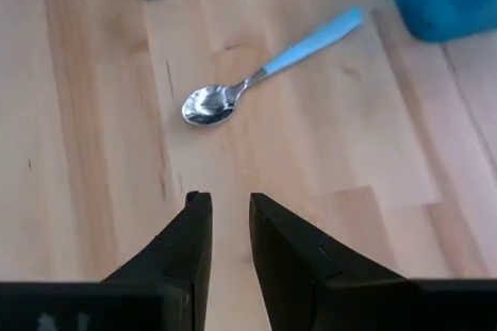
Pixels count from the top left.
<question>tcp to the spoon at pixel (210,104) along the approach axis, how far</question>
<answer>14.7cm</answer>
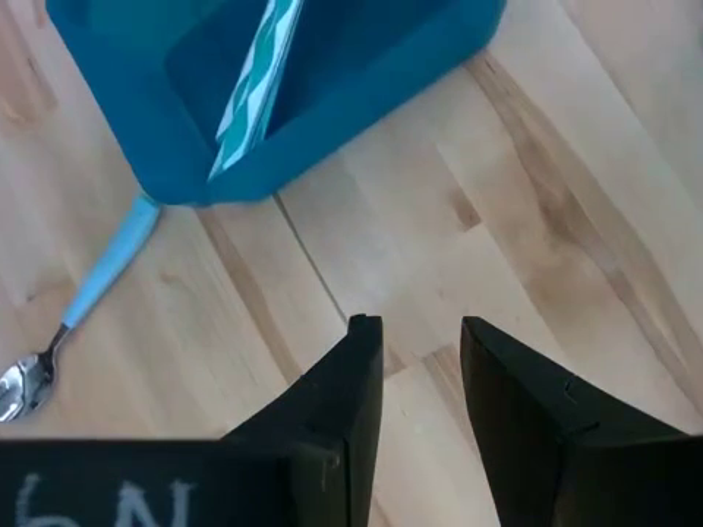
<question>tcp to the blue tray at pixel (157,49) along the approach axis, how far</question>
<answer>18.8cm</answer>
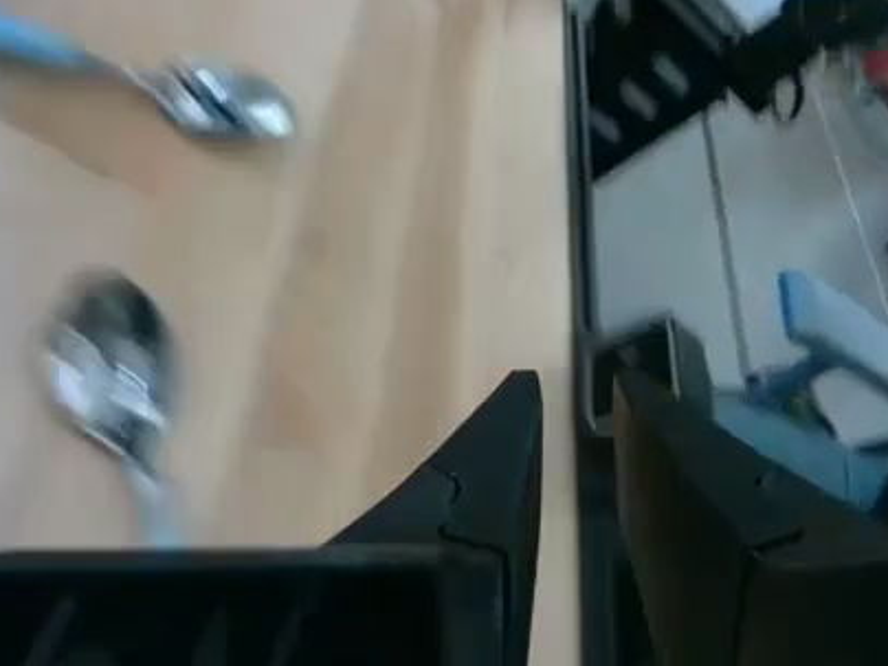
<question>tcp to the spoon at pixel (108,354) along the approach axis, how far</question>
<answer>7.2cm</answer>
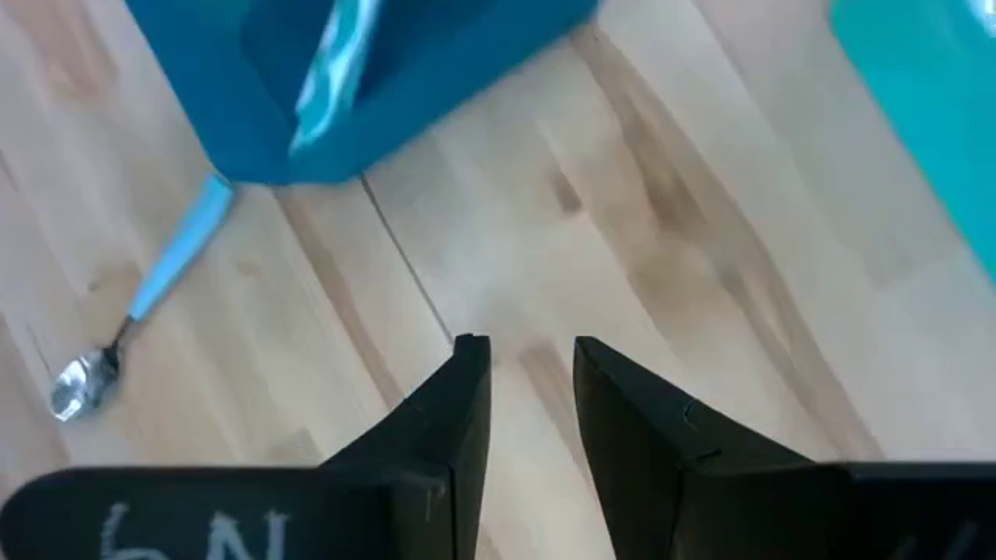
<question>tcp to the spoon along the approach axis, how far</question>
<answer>13.3cm</answer>
